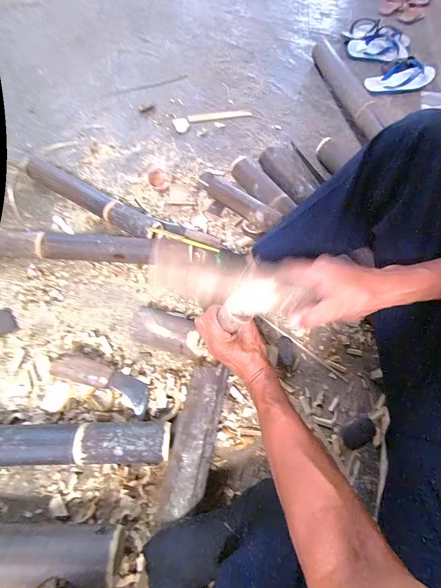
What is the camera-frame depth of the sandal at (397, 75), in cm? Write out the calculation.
Edge pixels: (372, 94), (429, 66)
Actual size across the line of sight ≈ 25.1 cm
Size in the image = sqrt((429 - 372)^2 + (94 - 66)^2) = 64 px
Focal length ≈ 260 px
Distance = focal length * actual size / size in the image = 260 * 25.1 / 64 = 102.0 cm
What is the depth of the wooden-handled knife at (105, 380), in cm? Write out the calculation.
Edge pixels: (56, 358), (148, 403)
Actual size across the line of sight ≈ 20.0 cm
Size in the image = sqrt((148 - 56)^2 + (403 - 358)^2) = 102 px
Distance = focal length * actual size / size in the image = 260 * 20.0 / 102 = 51.0 cm
